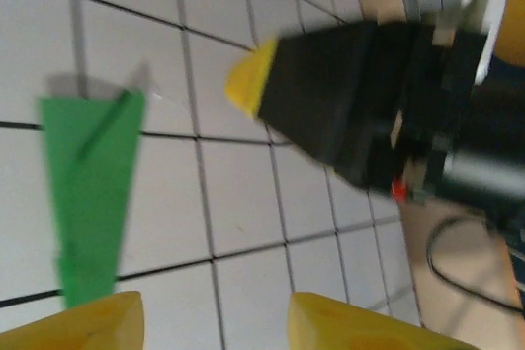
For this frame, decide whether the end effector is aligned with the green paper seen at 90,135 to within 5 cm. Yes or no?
No
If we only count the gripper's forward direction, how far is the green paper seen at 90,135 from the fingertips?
Roughly 17.2 cm ahead of the tips.
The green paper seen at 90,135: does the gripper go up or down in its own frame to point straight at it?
The gripper should go down.
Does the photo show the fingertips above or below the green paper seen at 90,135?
The fingertips appear below the green paper seen at 90,135 in the photo.
